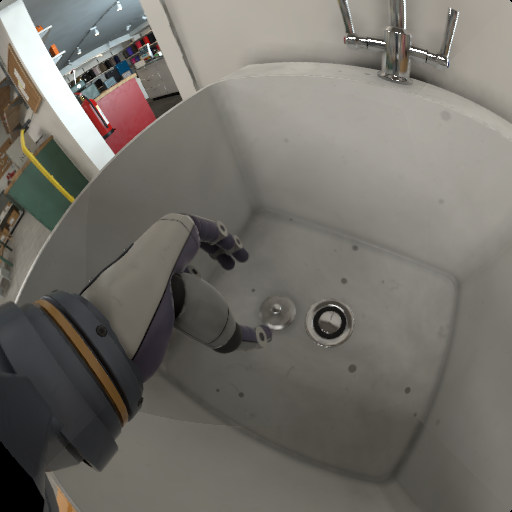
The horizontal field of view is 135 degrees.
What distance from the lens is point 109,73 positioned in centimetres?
449.7

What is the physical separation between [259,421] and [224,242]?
12.49 inches

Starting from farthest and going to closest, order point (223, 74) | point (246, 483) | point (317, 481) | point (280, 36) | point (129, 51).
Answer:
point (129, 51) > point (223, 74) > point (280, 36) > point (317, 481) > point (246, 483)

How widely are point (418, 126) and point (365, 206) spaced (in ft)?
0.589

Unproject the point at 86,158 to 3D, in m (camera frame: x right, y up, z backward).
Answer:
(-1.368, 0.787, -1.251)

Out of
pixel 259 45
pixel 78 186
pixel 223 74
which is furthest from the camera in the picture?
pixel 78 186

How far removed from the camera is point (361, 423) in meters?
0.257

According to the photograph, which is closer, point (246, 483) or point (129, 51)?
point (246, 483)

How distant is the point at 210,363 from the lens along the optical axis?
1.199 feet

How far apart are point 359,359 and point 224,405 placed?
0.251 metres

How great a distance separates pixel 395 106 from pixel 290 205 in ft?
0.984

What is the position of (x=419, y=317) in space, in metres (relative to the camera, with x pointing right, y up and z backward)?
(0.310, -0.116, -0.318)

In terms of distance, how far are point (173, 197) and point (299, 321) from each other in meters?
0.297

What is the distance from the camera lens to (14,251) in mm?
2249

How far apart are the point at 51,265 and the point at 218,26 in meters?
0.497

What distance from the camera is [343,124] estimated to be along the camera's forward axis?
0.249 m

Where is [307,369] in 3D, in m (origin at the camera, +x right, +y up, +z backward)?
(0.088, -0.193, -0.328)

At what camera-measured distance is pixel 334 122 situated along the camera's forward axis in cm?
25.4

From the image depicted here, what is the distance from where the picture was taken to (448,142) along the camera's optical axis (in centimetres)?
17.2

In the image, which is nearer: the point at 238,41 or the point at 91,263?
the point at 91,263

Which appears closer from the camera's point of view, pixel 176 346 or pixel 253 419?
pixel 253 419

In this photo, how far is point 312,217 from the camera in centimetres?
45.2

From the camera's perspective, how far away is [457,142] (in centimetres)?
16.3
